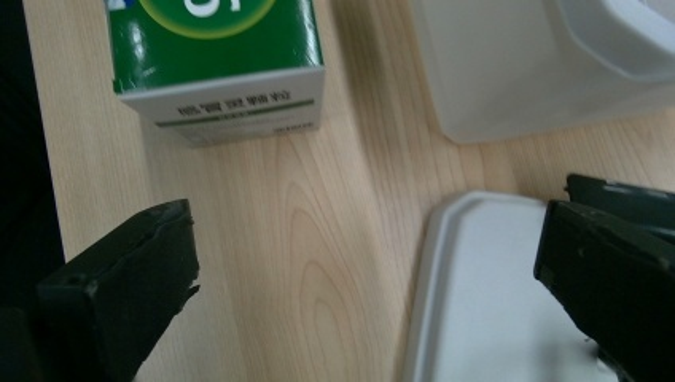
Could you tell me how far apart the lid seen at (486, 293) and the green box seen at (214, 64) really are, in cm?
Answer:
Approximately 16.0 centimeters
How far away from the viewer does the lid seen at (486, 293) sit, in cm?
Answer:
Approximately 17.0 centimeters
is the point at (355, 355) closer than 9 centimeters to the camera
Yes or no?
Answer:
No
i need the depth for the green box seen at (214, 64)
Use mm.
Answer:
Approximately 125 millimeters
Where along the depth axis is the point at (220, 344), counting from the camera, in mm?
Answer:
Approximately 184 millimeters
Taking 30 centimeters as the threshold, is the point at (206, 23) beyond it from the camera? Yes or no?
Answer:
No
